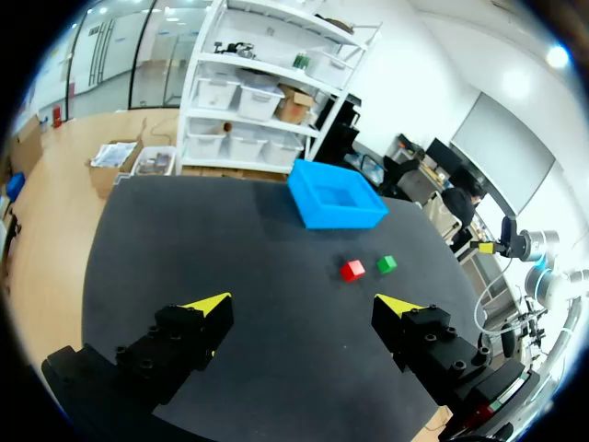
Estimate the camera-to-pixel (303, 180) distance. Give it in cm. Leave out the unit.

41.1

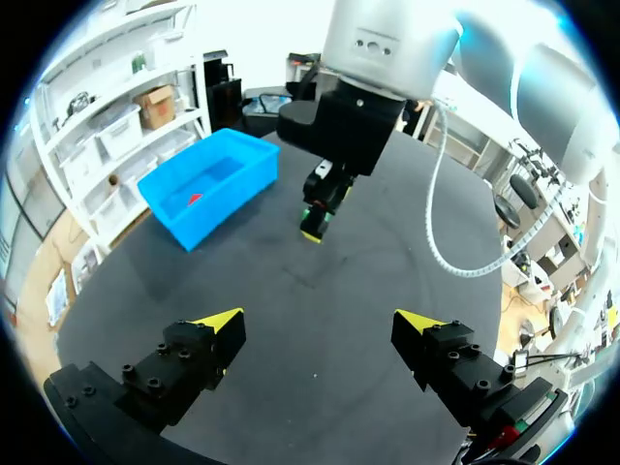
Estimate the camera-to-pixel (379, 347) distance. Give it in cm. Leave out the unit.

22.5

